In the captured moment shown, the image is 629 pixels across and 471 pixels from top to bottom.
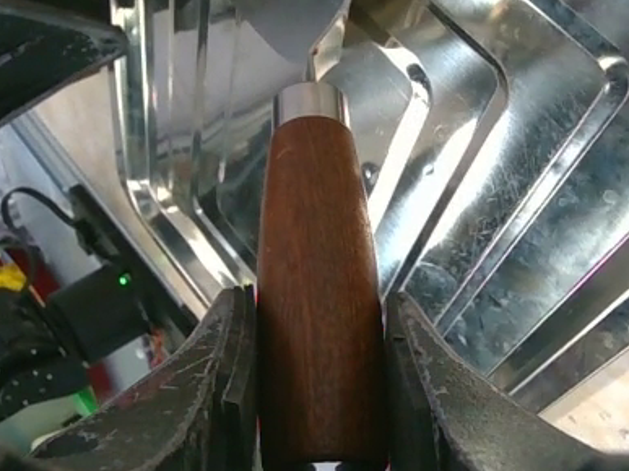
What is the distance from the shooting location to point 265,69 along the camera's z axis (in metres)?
0.264

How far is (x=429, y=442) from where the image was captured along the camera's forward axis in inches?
3.01

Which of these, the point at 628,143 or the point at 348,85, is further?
the point at 348,85

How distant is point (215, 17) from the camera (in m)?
0.271

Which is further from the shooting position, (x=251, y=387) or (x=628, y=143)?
(x=628, y=143)

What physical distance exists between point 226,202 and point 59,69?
0.099m

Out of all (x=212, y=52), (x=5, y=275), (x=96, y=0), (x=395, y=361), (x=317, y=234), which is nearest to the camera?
(x=395, y=361)

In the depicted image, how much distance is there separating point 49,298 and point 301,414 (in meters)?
0.455

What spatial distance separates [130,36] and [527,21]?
0.216 metres

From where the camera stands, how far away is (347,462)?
114 mm

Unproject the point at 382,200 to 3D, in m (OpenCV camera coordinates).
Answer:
(0.024, -0.012, 0.243)

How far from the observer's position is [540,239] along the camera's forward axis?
0.192 m

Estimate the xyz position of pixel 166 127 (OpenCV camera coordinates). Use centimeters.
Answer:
(-7.5, -5.6, 36.1)

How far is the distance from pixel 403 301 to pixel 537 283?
0.278 ft

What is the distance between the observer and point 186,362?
0.334 ft

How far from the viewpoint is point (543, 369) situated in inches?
8.59

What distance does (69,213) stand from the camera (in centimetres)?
61.5

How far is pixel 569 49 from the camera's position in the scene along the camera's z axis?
15.4 centimetres

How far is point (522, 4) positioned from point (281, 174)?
6.9cm

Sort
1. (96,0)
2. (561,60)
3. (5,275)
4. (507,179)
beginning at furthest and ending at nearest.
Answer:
1. (5,275)
2. (96,0)
3. (507,179)
4. (561,60)

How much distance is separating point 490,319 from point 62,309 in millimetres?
382

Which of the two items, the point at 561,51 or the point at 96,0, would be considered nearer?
the point at 561,51

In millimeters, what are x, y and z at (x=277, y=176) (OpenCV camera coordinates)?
(-8, -13, 151)
